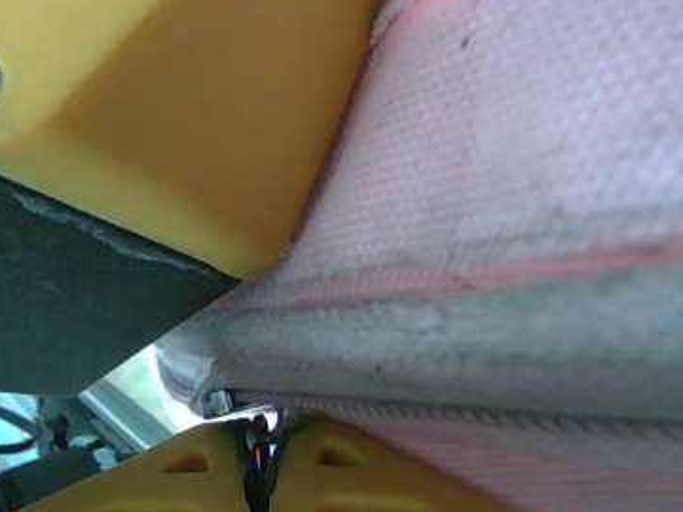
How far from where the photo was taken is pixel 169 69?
0.139 feet

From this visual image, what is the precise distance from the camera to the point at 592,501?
67 mm

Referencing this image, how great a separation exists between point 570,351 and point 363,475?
0.035m

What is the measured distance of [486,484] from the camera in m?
0.076

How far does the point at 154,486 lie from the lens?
7.5cm

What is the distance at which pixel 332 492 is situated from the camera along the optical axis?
0.075 m

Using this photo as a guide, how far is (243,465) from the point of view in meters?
0.081

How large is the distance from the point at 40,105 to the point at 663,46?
0.035 metres

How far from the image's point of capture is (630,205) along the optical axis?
0.145 feet

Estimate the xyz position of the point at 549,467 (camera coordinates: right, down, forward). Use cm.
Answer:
(1.8, 1.8, 6.7)

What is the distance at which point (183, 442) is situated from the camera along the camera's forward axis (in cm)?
8.4

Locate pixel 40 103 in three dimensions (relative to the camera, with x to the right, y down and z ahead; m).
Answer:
(-0.016, -0.008, 0.037)

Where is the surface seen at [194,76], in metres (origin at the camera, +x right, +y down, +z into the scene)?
(-0.009, -0.011, 0.045)

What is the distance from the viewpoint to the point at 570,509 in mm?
69

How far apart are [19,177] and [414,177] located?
0.028 m
